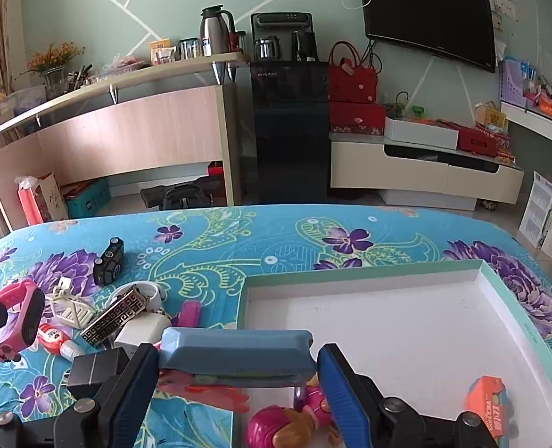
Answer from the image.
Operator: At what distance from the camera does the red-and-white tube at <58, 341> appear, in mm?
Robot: ~205 mm
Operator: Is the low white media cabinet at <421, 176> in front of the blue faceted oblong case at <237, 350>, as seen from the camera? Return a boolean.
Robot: false
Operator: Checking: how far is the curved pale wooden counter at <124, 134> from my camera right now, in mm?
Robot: ~1348 mm
